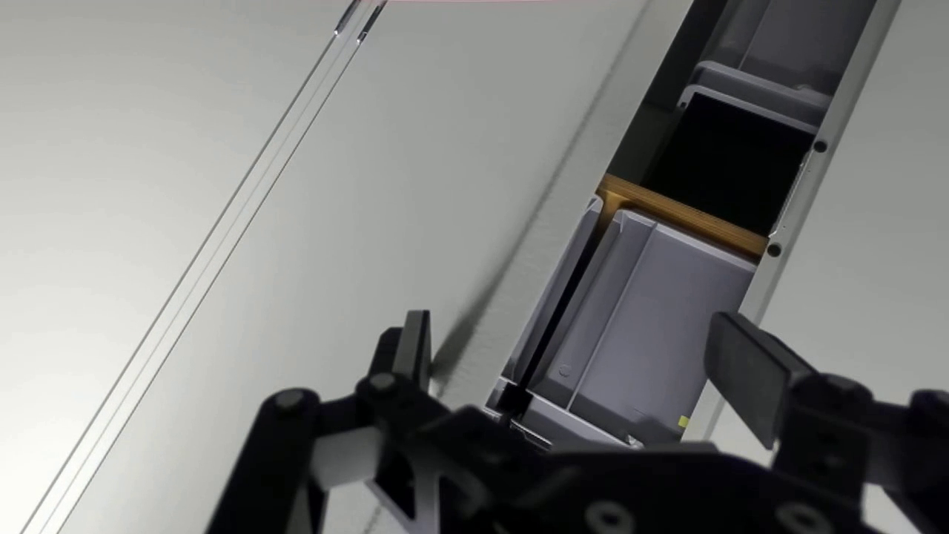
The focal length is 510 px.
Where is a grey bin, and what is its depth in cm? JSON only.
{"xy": [620, 369], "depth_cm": 63.0}
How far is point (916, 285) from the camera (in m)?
0.56
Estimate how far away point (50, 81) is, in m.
0.81
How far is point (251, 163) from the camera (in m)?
0.72
